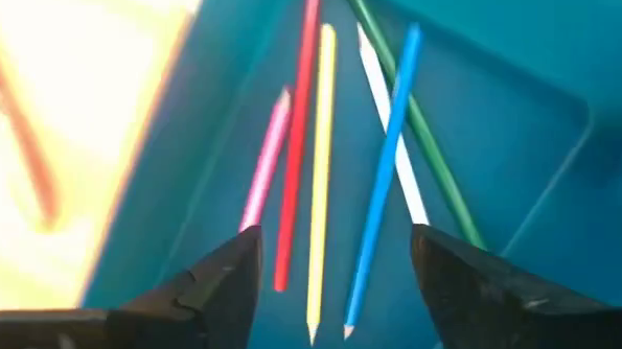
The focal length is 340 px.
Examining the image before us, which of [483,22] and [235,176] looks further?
[235,176]

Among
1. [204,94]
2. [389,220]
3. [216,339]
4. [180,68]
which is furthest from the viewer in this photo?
[389,220]

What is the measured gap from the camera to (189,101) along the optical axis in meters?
0.149

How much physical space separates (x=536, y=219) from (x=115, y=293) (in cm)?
22.0

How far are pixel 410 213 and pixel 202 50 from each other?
0.423 feet

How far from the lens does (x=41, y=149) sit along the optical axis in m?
0.199

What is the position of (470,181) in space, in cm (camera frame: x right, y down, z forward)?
(8.3, 0.4, 17.8)

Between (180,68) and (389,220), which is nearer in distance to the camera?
(180,68)

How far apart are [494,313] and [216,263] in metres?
0.059

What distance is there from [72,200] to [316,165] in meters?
0.152

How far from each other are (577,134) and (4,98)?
315 mm

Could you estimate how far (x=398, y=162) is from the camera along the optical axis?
17.8 cm

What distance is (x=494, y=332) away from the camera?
6.6 cm

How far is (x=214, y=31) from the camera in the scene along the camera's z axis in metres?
0.138

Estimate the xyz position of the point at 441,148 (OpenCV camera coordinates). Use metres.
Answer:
(0.067, -0.013, 0.176)

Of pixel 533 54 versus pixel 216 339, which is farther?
pixel 533 54

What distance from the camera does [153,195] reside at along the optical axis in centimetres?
16.0

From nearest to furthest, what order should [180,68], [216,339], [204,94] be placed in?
[216,339] → [180,68] → [204,94]

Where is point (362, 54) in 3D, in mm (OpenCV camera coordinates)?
(26, -60, 172)

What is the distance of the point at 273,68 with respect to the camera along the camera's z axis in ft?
0.580

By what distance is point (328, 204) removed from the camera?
0.613ft

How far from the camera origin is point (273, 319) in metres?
0.202

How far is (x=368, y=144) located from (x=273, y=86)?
59 mm
